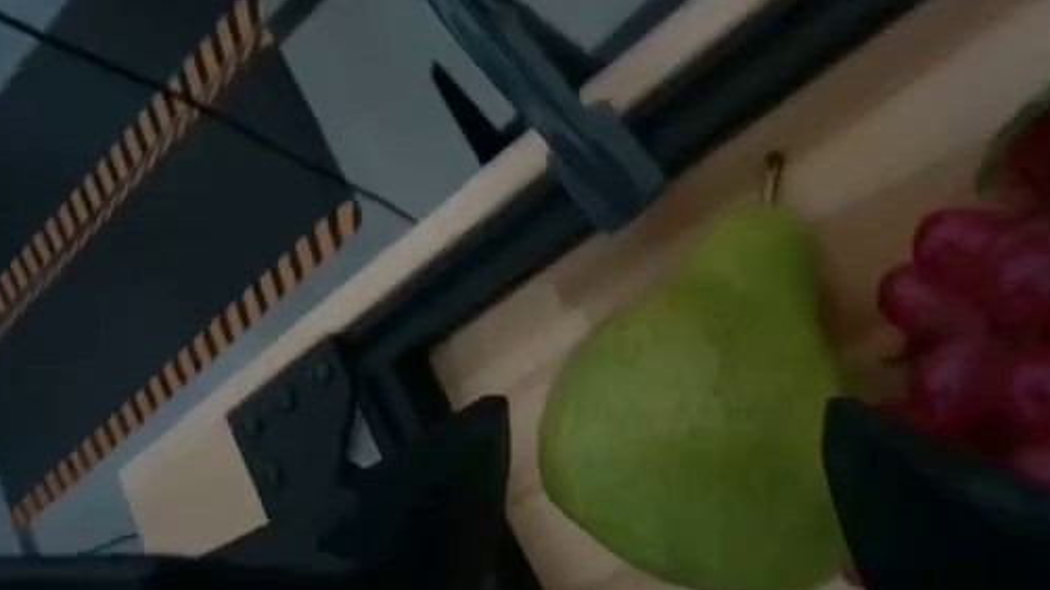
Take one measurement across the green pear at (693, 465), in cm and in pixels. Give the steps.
True size ≈ 7.5 cm
Edges: (688, 251), (696, 588)
Size in pixels = √((696 - 688)² + (588 - 251)²) = 337 px
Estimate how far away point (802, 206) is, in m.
0.189
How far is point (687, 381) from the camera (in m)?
0.130
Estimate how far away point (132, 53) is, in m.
1.594
